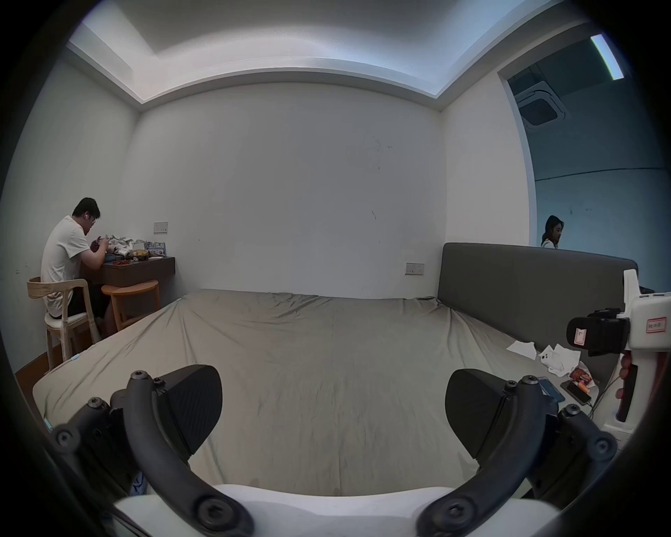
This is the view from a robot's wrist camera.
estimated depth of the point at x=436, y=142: 145 cm.
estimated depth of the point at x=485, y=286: 103 cm.
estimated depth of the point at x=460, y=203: 135 cm.
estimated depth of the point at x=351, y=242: 148 cm.
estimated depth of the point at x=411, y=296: 160 cm.
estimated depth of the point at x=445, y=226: 156 cm.
